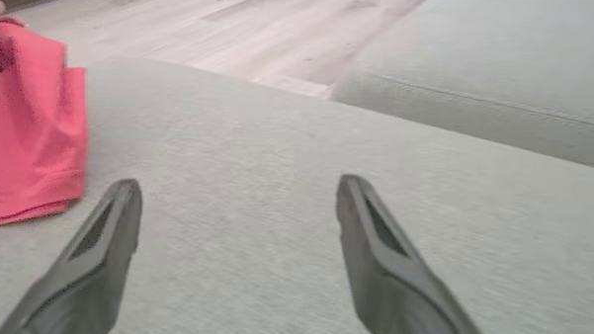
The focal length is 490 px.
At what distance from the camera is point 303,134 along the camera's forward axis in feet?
1.18

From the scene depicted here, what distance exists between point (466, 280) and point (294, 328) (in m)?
0.08

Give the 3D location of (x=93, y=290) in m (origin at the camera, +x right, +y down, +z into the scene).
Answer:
(-0.035, 0.021, 0.081)

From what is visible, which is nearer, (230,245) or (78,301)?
(78,301)

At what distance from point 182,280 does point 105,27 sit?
1.81 meters

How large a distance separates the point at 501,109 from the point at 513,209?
0.26 meters

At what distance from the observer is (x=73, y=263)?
0.08m

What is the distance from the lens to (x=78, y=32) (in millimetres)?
1750

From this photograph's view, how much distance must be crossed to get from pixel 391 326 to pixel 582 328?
17.1cm

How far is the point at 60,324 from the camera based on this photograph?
0.236 ft

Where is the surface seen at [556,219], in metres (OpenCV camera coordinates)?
(0.138, 0.028, 0.281)

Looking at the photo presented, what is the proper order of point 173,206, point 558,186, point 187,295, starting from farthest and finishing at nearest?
1. point 558,186
2. point 173,206
3. point 187,295

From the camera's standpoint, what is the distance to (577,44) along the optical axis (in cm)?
56.7

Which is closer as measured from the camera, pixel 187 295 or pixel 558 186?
pixel 187 295

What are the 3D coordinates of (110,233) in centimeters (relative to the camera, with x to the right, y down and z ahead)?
(-3.6, 1.3, 9.0)

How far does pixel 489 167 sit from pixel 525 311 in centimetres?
12.8

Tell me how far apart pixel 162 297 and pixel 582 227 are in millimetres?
220

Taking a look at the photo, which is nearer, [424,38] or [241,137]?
[241,137]

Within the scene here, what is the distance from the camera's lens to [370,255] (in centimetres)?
8.6

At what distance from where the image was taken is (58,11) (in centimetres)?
197.9

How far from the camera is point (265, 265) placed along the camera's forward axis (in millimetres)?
237

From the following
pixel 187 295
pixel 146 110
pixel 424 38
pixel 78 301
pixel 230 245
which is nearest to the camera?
pixel 78 301

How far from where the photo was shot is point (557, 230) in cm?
27.1
